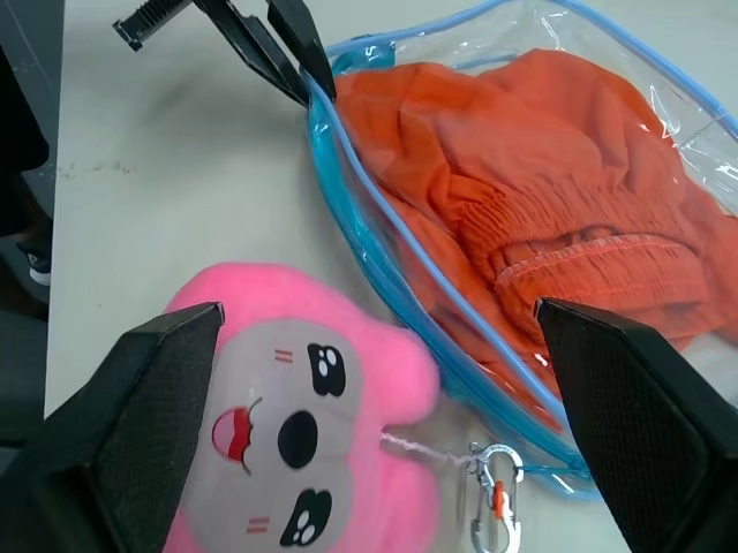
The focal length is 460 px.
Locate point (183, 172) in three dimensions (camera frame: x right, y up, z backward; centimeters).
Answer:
(-10.0, 5.8, -25.4)

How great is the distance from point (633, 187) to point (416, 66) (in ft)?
0.397

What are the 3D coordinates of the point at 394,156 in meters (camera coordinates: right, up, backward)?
(0.014, 0.055, -0.208)

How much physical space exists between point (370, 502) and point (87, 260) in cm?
17.6

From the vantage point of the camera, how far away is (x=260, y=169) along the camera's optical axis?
25.2 cm

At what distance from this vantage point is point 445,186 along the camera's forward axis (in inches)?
7.62

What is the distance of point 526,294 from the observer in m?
0.170

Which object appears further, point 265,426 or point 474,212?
point 474,212

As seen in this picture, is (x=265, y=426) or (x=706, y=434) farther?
(x=265, y=426)

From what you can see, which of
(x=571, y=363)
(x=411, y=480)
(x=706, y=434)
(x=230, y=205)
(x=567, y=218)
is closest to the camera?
(x=706, y=434)

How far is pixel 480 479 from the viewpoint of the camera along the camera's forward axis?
0.508 ft

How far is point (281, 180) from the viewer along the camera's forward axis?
246 millimetres

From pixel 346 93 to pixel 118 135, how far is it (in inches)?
5.59

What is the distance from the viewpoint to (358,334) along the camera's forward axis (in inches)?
5.67

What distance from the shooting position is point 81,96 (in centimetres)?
28.8

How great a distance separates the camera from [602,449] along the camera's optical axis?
0.076 meters

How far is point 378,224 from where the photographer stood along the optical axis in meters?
0.189

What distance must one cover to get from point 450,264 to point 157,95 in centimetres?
23.0

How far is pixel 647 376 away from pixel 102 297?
0.213 metres

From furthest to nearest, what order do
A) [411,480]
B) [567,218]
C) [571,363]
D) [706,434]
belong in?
1. [567,218]
2. [411,480]
3. [571,363]
4. [706,434]

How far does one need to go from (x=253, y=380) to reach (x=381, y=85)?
0.178 metres

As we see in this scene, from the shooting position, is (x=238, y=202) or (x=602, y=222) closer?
(x=602, y=222)

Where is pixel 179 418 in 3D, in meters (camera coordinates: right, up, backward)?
(-0.031, -0.024, -0.077)
